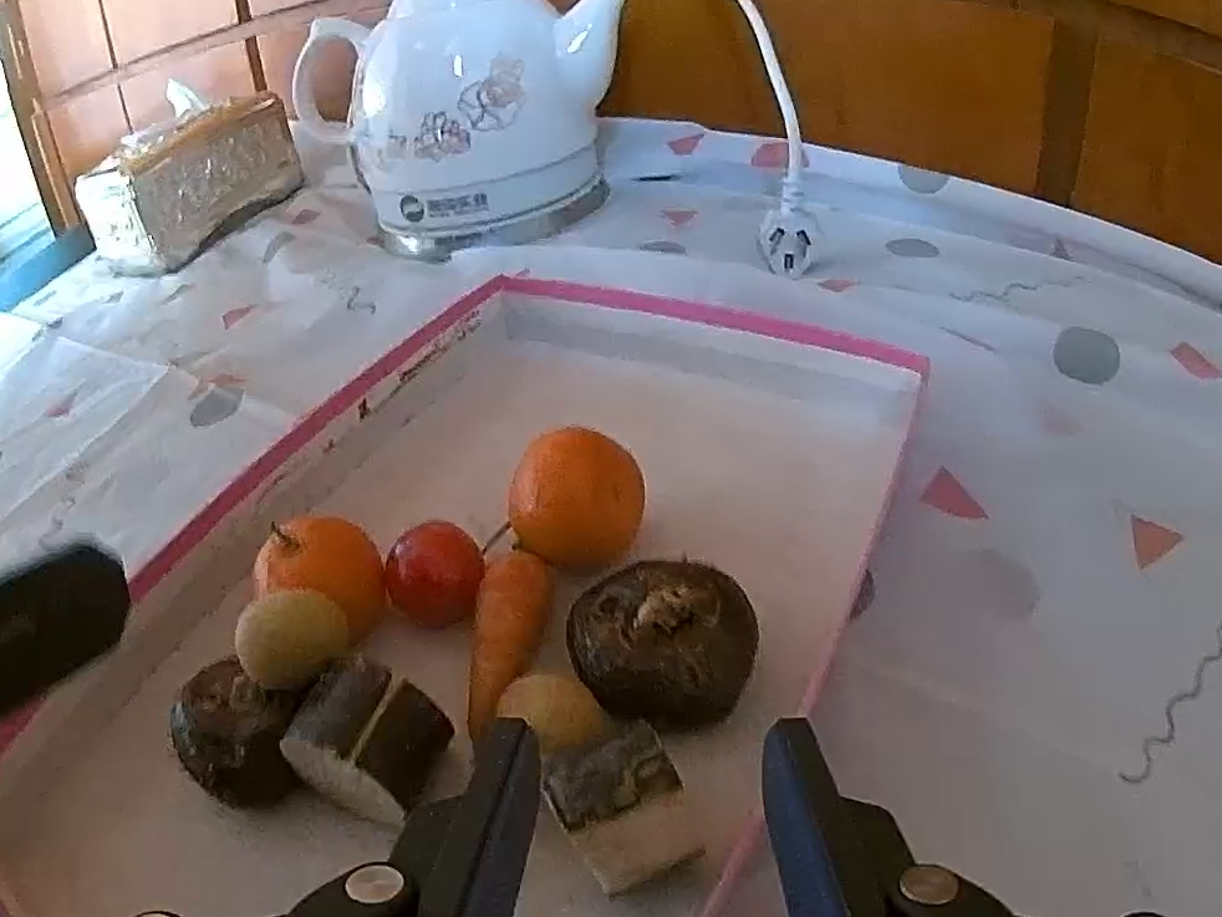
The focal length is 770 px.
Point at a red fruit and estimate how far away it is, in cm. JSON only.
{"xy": [436, 575], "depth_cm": 19.9}
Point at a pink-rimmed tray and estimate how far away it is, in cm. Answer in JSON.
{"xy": [728, 337], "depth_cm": 28.2}
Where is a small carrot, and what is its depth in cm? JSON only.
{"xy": [509, 622], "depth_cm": 19.2}
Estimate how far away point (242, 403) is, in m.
0.31
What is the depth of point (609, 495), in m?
0.21
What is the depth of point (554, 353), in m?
0.31
